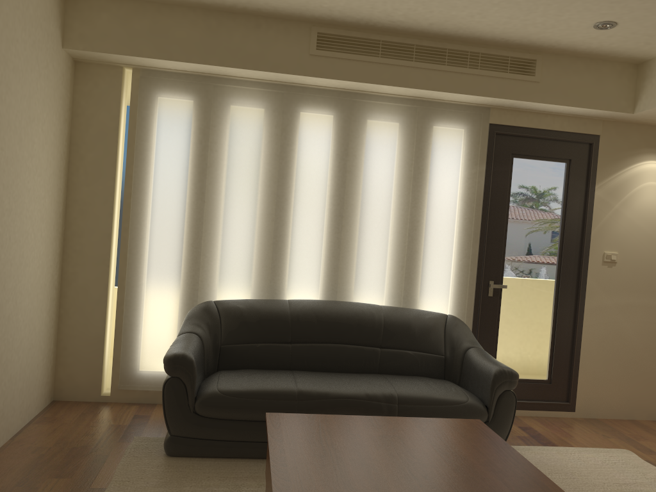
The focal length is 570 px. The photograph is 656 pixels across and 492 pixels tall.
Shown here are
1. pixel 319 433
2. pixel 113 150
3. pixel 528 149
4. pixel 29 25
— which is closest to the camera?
pixel 319 433

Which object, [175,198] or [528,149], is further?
[528,149]

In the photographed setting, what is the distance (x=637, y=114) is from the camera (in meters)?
4.64

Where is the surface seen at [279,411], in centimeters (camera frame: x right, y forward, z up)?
(-30, 353, -103)

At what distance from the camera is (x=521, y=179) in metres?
4.88

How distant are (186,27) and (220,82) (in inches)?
19.1

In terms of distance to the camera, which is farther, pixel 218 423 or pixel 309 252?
pixel 309 252

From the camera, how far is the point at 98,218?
4.37 metres

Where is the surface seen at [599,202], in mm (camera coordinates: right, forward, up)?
(2351, 4924, 375)

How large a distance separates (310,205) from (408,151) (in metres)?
0.92

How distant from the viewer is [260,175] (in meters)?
4.50

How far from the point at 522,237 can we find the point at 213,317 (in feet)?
8.82

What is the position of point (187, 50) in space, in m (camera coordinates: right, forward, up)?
(-1.02, 4.12, 1.42)

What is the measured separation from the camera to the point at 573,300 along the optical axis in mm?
4948

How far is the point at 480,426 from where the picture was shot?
120 inches

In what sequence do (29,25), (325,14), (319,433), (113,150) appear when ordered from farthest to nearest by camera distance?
(113,150)
(325,14)
(29,25)
(319,433)

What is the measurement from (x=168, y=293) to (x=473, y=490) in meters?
2.91

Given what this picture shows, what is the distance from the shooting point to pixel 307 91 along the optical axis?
453 cm

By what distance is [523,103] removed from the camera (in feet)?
14.9

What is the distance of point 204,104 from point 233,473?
8.87 feet

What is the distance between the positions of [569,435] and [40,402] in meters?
4.01

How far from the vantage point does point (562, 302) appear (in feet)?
16.2

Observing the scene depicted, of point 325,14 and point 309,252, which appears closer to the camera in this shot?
point 325,14
